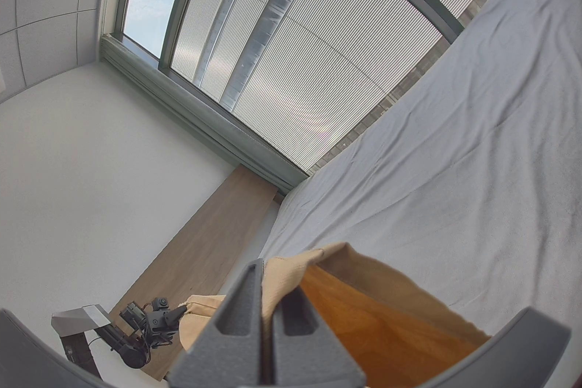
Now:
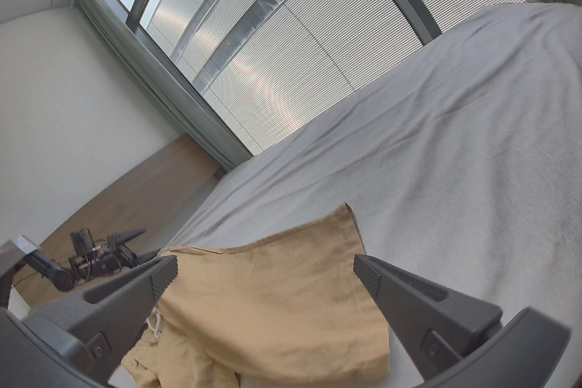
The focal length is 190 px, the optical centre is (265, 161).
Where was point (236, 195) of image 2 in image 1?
[315, 217]
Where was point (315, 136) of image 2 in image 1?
[378, 150]
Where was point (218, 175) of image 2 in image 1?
[278, 199]
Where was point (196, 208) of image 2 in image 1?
[265, 233]
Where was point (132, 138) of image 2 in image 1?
[192, 178]
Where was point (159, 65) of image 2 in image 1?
[203, 105]
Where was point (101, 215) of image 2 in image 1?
[182, 256]
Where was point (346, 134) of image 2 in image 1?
[413, 148]
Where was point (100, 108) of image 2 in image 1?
[155, 155]
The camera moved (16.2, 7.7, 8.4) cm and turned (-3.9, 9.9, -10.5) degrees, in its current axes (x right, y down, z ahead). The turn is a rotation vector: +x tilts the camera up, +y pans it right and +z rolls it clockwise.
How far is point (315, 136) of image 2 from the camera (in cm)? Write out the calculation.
Same point in image 1: (378, 150)
Lens distortion: too large to triangulate
Depth by eye ≈ 72.8 cm
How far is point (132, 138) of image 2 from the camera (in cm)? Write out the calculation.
Same point in image 1: (192, 178)
Lens distortion: too large to triangulate
Depth by eye ≈ 118.6 cm
